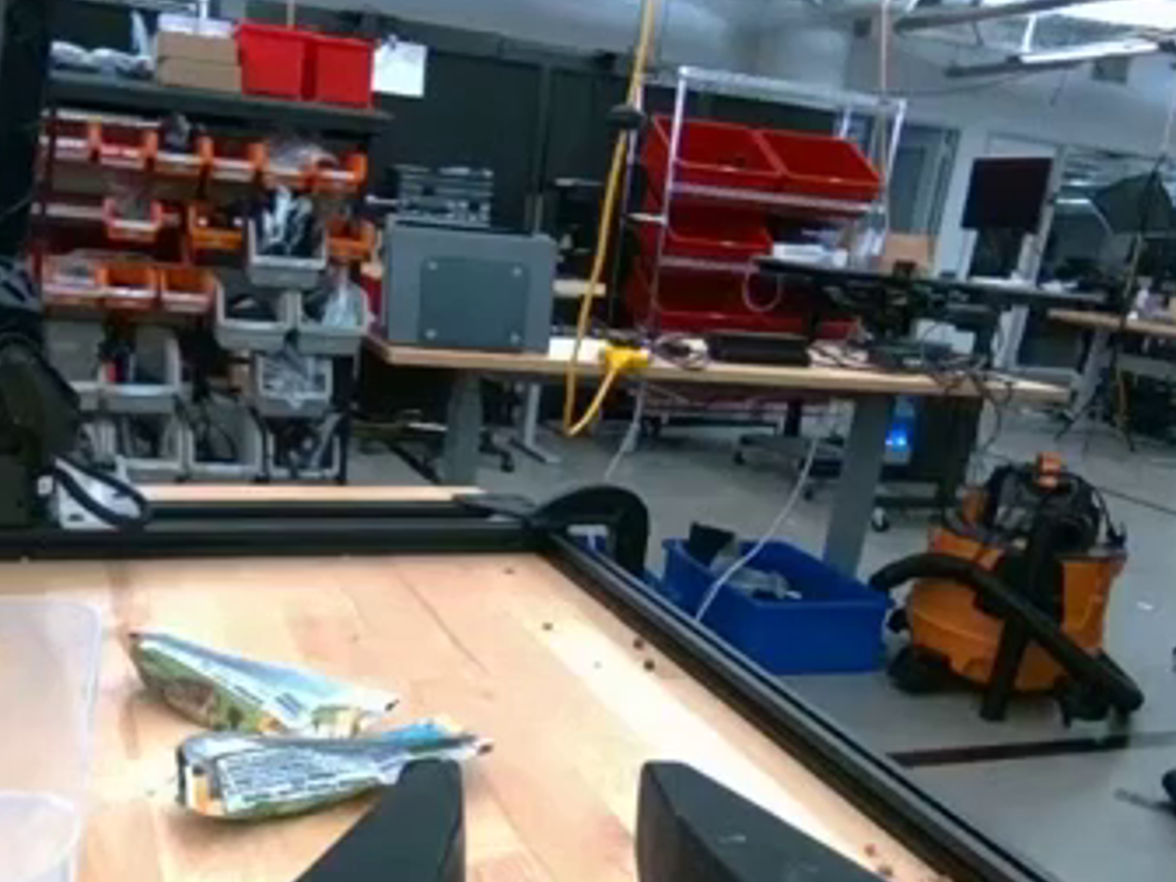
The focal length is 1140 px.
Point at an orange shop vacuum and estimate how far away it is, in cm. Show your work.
Location: (1016, 572)
Endpoints: (988, 480), (1012, 695)
Size in the image = sqrt((1012 - 988)**2 + (695 - 480)**2) = 216 px
True size ~ 52.2 cm
Depth = focal length * true size / size in the image = 1140 * 52.2 / 216 = 275.5 cm
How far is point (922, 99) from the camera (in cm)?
501.6
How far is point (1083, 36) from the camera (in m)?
4.96
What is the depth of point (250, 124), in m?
2.20
